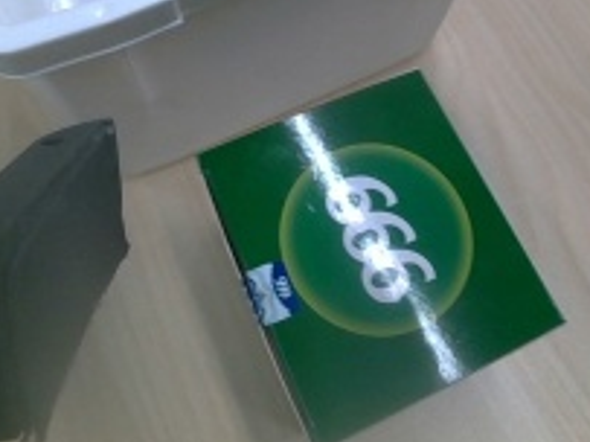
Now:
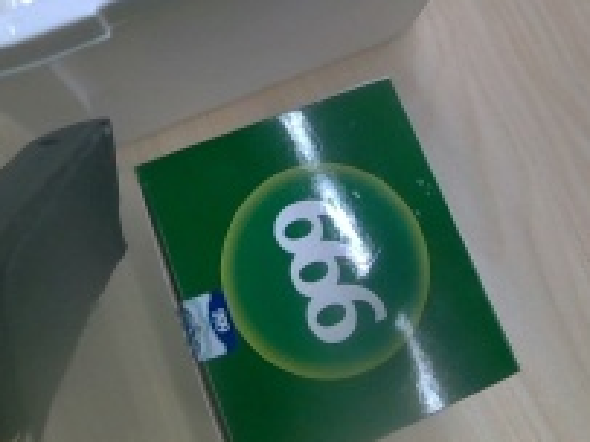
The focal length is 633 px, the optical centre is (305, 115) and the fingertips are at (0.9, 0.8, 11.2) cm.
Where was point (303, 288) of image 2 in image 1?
[357, 254]
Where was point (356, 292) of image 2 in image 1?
[406, 256]
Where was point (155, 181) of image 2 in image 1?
[214, 167]
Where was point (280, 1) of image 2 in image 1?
[320, 2]
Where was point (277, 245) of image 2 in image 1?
[330, 217]
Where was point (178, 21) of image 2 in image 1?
[234, 17]
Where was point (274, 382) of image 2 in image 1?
[336, 339]
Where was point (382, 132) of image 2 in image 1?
[419, 116]
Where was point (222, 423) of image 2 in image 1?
[290, 379]
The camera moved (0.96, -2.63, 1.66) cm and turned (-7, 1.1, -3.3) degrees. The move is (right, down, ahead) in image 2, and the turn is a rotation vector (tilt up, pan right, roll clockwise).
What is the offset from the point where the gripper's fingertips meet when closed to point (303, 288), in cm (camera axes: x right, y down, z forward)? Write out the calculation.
Same point in image 1: (357, 254)
Lens distortion: small
Without the rotation = (357, 254) rotated by (7, -1.1, 3.3) degrees = (338, 177)
Disparity in y = 177 − 288 = -111 px
Pixels from centre = 177 − 115 = 62 px
Depth = (focal length × move down − pixels from centre × move ahead) ÷ disparity = (633 × (-2.63) − 62 × 1.66) ÷ (-111) = (-1664.79 − 102.92) ÷ (-111) = -1767.71 ÷ (-111) = 15.9 cm
Right of the camera = (x − centre x) × depth ÷ focal length = (303 − 305) × 15.9 ÷ 633 = -0.1 cm
Down from the camera = (y − centre y) × depth ÷ focal length = (288 − 115) × 15.9 ÷ 633 = 4.3 cm
From the fingertips = (right, down, depth) − fingertips = (-0.1, 4.3, 15.9) − (0.9, 0.8, 11.2) = (-1.0, 3.5, 4.7) cm
Between the fingers? no
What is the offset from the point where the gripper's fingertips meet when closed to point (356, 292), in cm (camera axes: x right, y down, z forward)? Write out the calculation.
Same point in image 1: (406, 256)
Lens distortion: small
Without the rotation = (406, 256) rotated by (7, -1.1, 3.3) degrees = (386, 181)
Disparity in y = 181 − 292 = -111 px
Pixels from centre = 181 − 115 = 66 px
Depth = (focal length × move down − pixels from centre × move ahead) ÷ disparity = (633 × (-2.63) − 66 × 1.66) ÷ (-111) = (-1664.79 − 109.56) ÷ (-111) = -1774.35 ÷ (-111) = 16.0 cm
Right of the camera = (x − centre x) × depth ÷ focal length = (356 − 305) × 16.0 ÷ 633 = 1.3 cm
Down from the camera = (y − centre y) × depth ÷ focal length = (292 − 115) × 16.0 ÷ 633 = 4.5 cm
From the fingertips = (right, down, depth) − fingertips = (1.3, 4.5, 16.0) − (0.9, 0.8, 11.2) = (0.4, 3.7, 4.8) cm
Between the fingers? no
